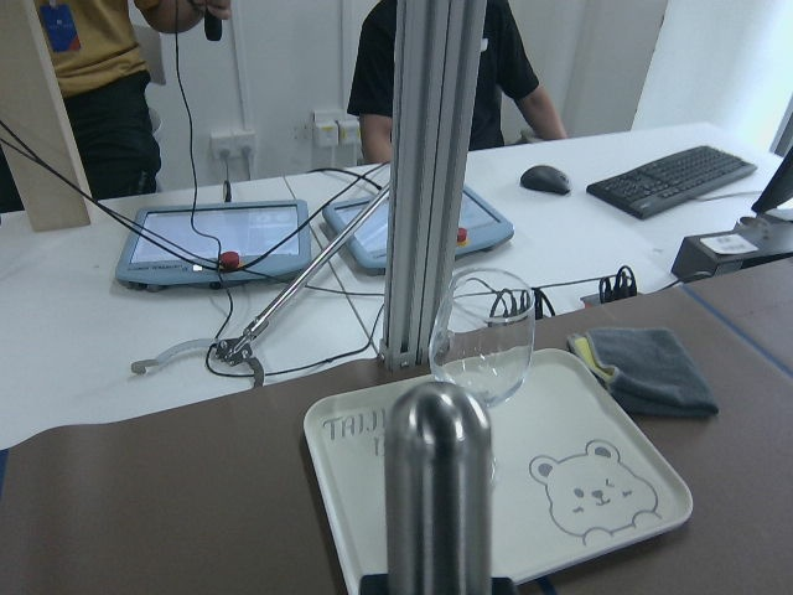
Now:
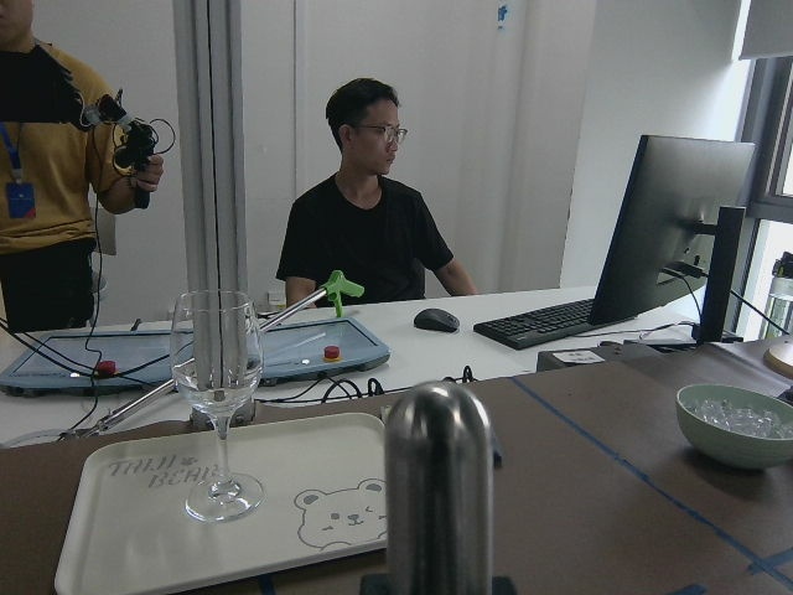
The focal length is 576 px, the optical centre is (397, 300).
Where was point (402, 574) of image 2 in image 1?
on the gripper
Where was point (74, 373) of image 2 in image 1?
[197, 266]
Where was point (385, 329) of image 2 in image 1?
[492, 191]
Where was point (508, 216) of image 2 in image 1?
[586, 21]
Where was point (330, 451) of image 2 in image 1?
[539, 402]
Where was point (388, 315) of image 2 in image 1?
[488, 170]
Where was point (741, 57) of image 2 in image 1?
out of view
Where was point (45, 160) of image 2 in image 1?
out of view
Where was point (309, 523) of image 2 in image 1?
[557, 503]
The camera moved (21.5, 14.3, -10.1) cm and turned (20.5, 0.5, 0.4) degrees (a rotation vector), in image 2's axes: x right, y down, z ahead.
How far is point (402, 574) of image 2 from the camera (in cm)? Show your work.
In image 1: it moves with the camera, so can't triangulate
Depth by eye ≈ 12.0 cm
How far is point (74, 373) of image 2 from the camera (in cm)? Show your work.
In image 1: (197, 266)
Lens distortion: small
Without the rotation = (197, 266) rotated by (-20.5, -0.5, -0.4) degrees = (183, 479)
Parallax in x = 183 − 74 = 109 px
Pixels from centre = 183 − 397 = -214 px
Depth = (focal length × move right − pixels from centre × move ahead) / parallax = (576 × 21.5 − (-214) × (-10.1)) / 109 = (12384 − 2161.4) / 109 = 10222.6 / 109 = 93.8 cm
